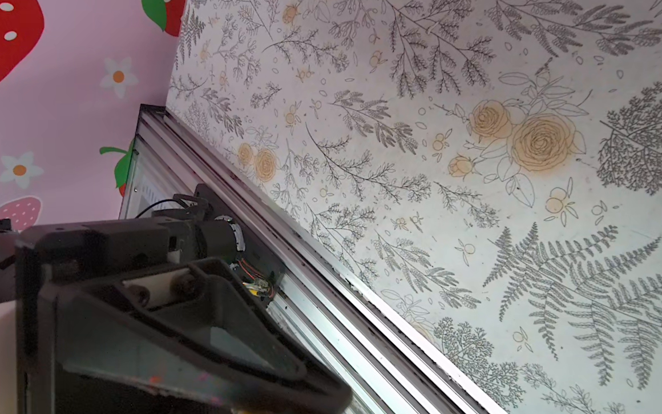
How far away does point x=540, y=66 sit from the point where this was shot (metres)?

Looks like 0.316 metres.

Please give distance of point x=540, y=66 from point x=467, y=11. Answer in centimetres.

Around 7.3 centimetres.

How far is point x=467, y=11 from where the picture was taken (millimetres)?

About 344 millimetres from the camera.

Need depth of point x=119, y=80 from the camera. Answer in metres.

The depth is 0.602 metres.

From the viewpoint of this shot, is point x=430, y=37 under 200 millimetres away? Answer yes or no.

no

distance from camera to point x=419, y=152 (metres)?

That's 0.370 metres.

